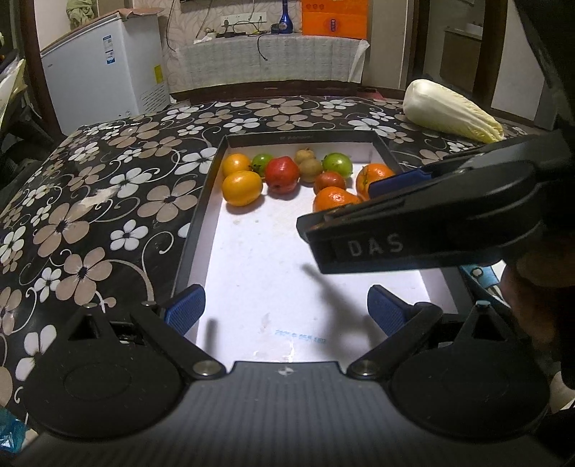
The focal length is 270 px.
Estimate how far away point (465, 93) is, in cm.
231.8
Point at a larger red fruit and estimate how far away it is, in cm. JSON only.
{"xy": [282, 172], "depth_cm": 25.0}
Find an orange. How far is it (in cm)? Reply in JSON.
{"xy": [242, 187], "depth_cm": 23.9}
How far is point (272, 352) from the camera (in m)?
0.155
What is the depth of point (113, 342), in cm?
5.8
